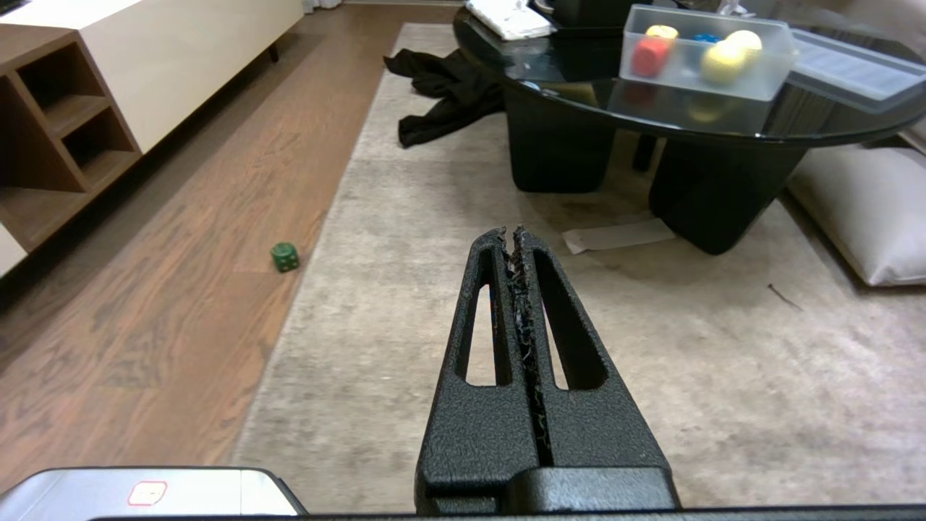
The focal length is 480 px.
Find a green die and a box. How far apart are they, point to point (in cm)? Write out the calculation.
Green die: pixel (284, 254), depth ≈ 101.3 cm
Box: pixel (767, 69), depth ≈ 69.8 cm
Offset across the image ≈ 86.9 cm
Depth offset = 101.3 - 69.8 = 31.5 cm
Straight-line distance = √(offset across the image² + depth offset²) = √(86.9² + 31.5²) = 92.4 cm
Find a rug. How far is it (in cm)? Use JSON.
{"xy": [772, 371], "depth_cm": 85.9}
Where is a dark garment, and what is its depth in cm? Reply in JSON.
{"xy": [448, 78], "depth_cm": 164.2}
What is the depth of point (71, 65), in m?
1.006
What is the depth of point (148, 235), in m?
1.122
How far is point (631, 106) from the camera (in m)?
0.715
